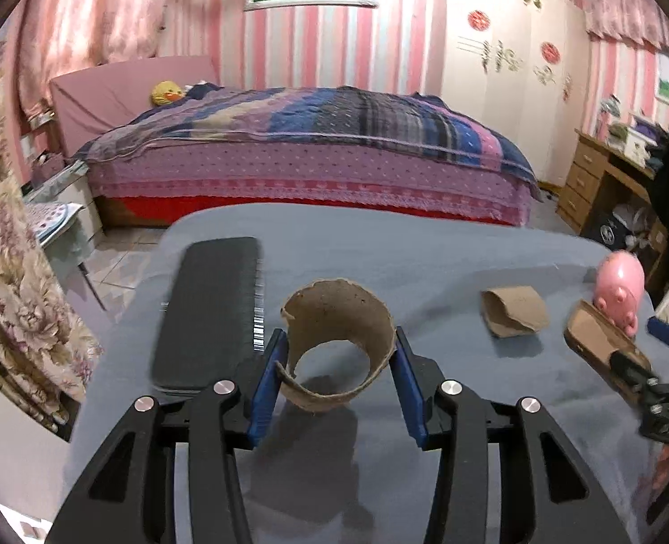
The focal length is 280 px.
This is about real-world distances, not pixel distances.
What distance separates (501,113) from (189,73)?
2.795 m

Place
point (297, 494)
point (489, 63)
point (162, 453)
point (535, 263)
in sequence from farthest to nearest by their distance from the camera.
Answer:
1. point (489, 63)
2. point (535, 263)
3. point (297, 494)
4. point (162, 453)

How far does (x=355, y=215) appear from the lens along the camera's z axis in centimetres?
32.3

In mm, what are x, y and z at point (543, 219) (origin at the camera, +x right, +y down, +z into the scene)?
(1519, -374, 1562)

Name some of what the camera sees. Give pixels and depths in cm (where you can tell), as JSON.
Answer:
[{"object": "bed", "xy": [301, 153], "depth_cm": 87.9}, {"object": "black phone", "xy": [211, 310], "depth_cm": 19.4}, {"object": "torn brown cardboard tube", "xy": [337, 327], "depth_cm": 14.0}, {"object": "grey table", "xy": [381, 260], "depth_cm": 25.9}, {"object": "wooden desk", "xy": [605, 184]}]

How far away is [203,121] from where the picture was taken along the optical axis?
2.858ft

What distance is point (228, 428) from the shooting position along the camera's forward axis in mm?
60

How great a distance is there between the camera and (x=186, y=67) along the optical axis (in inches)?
67.25

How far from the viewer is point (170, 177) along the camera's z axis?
952mm

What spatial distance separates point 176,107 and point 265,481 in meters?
2.018

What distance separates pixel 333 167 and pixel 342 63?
2.078 metres

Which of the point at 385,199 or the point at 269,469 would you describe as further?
the point at 385,199

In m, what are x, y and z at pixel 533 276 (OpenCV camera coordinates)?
(0.213, 0.006, 0.240)

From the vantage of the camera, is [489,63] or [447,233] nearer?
[447,233]

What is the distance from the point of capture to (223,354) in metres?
0.168

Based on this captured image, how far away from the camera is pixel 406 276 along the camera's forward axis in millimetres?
241

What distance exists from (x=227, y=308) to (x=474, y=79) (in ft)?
8.002

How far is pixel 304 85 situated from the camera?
90.65 inches
